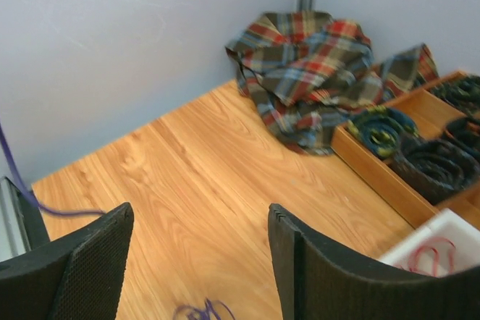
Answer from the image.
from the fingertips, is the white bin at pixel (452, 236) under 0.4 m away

Yes

